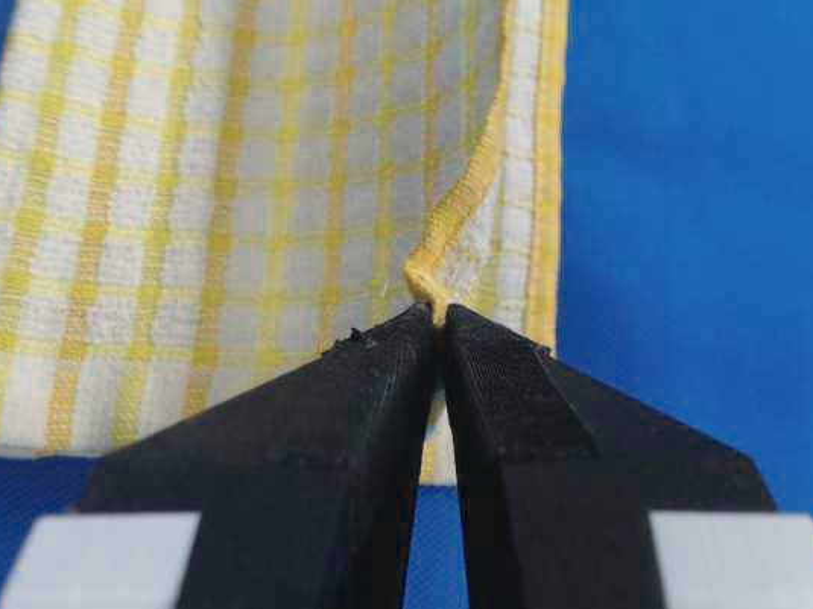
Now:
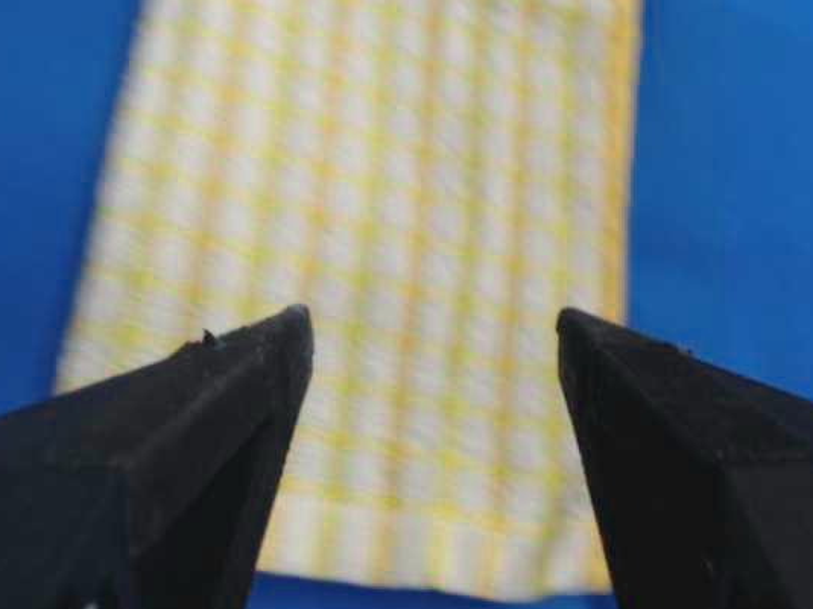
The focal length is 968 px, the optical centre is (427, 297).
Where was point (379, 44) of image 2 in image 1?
out of view
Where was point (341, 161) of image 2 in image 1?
[261, 44]
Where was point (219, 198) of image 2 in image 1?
[130, 80]
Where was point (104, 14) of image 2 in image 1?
out of view
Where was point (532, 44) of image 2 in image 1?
out of view
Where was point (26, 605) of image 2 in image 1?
on the gripper
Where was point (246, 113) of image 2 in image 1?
out of view
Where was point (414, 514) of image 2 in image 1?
hidden
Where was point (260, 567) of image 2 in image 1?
hidden
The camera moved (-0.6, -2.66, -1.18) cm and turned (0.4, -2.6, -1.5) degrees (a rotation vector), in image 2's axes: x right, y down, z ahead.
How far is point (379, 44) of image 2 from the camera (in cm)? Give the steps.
In image 1: out of view, so can't triangulate
Depth ≈ 26.7 cm
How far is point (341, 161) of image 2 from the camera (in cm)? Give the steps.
In image 1: (261, 44)
Lens distortion: small
With the camera's turn undone = (261, 44) rotated by (-0.4, 2.6, 1.5) degrees = (313, 49)
Disparity in y = 49 − 161 = -112 px
Pixels from centre = 49 − 297 = -248 px
Depth = (focal length × move down − pixels from centre × move ahead) / disparity = (968 × (-2.66) − (-248) × (-1.18)) / (-112) = (-2574.88 − 292.64) / (-112) = -2867.52 / (-112) = 25.6 cm
